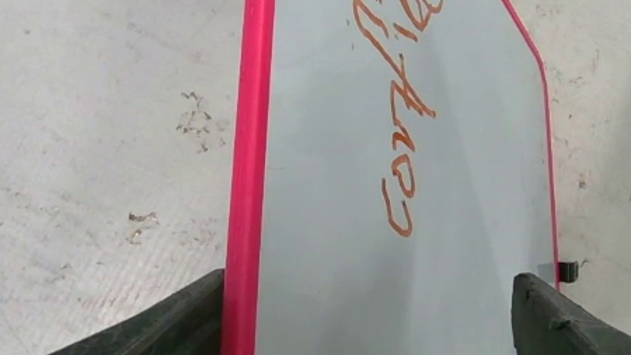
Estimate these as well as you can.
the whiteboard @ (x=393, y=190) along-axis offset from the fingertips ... 4.9cm.
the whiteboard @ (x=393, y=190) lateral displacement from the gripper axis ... Right: 0.4cm.
